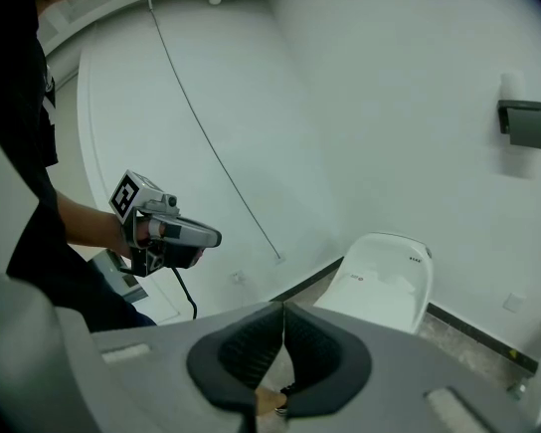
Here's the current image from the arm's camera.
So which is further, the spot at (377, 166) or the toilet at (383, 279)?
The spot at (377, 166)

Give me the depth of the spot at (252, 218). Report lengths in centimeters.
About 96.8 cm

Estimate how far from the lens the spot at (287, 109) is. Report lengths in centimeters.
About 92.2 cm

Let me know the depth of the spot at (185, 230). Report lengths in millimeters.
About 184 mm

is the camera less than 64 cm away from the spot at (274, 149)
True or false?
False

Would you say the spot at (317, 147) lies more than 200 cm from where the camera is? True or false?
False

